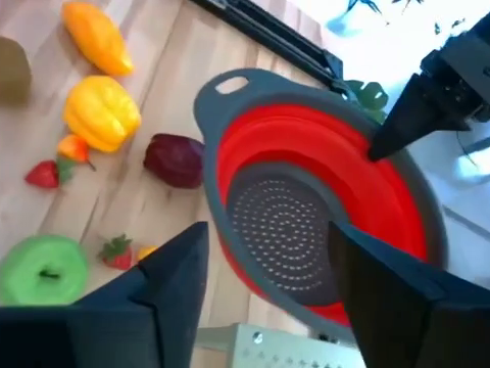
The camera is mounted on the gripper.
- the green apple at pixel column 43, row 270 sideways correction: 18.9cm to the left
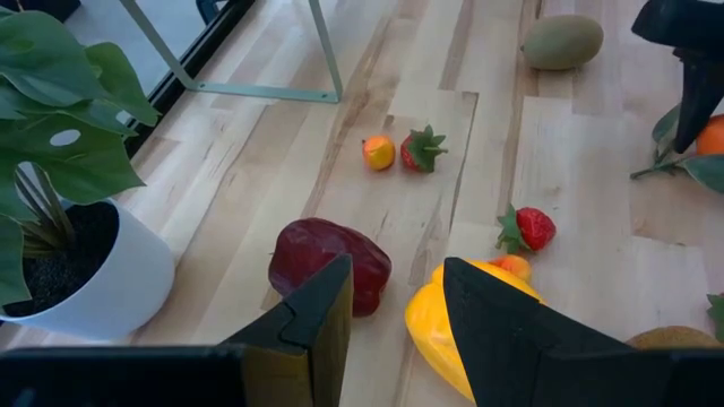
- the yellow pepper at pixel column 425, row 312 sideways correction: 2.4cm to the right
